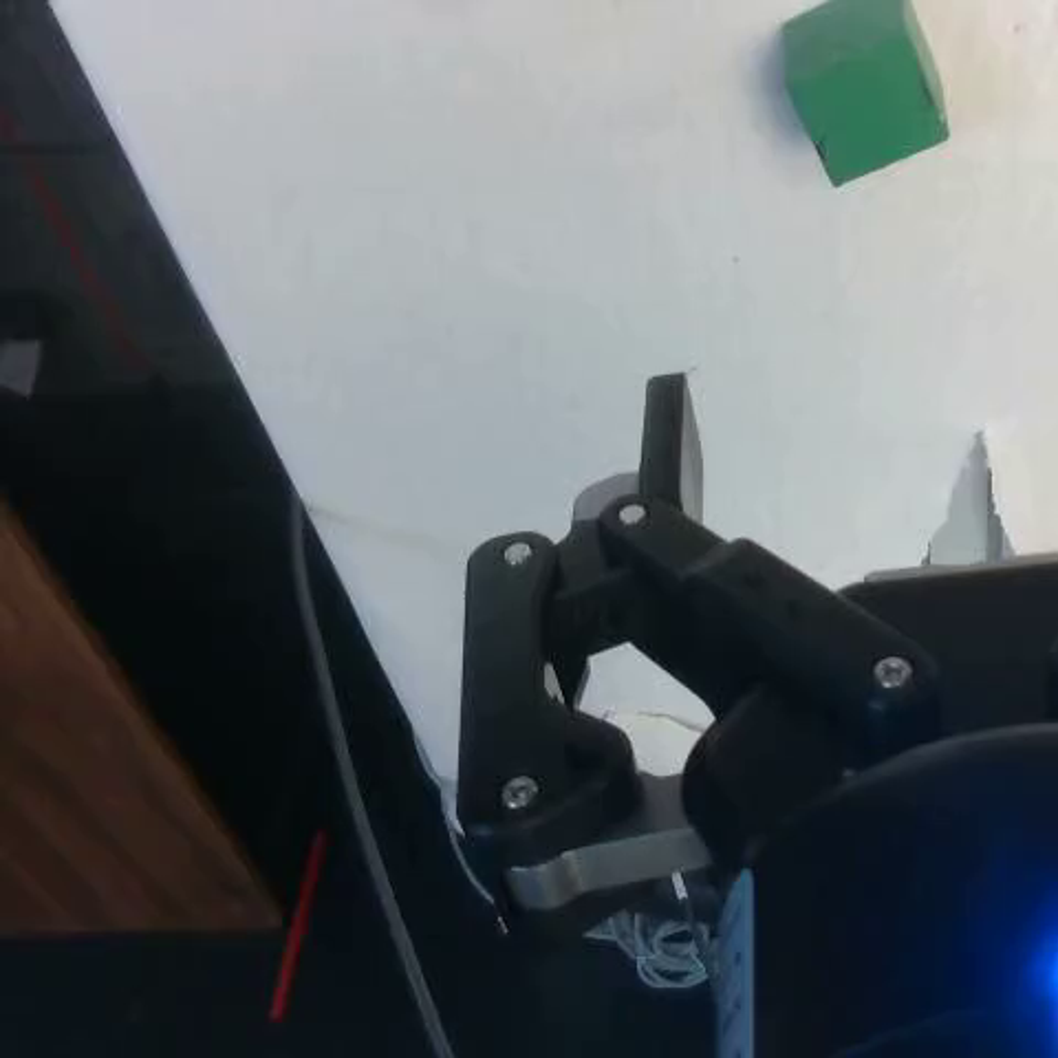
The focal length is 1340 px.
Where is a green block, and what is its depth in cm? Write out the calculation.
Location: (860, 71)
Opposite edges: (797, 107), (928, 55)
Apparent size = √((928 - 797)² + (107 - 55)²) = 141 px
True size ≈ 5.2 cm
Depth = focal length × true size / apparent size = 1340 × 5.2 / 141 = 49.4 cm
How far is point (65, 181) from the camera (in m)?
1.51
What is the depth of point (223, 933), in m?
1.15
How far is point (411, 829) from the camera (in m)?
1.20
